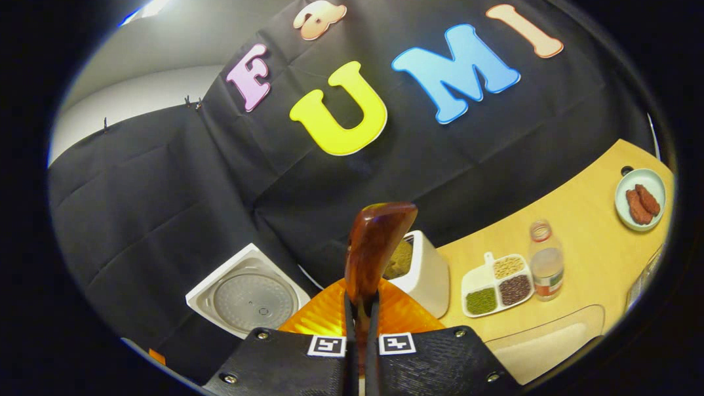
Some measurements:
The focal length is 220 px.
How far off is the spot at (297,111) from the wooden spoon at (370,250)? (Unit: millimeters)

753mm.

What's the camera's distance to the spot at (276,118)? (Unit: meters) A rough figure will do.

0.76m.

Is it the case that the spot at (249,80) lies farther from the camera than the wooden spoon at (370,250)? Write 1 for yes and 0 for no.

1

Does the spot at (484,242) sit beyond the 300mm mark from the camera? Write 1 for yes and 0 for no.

1

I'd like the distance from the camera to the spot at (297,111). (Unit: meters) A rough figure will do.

0.70m.

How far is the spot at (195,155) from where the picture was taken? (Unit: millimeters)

936mm.

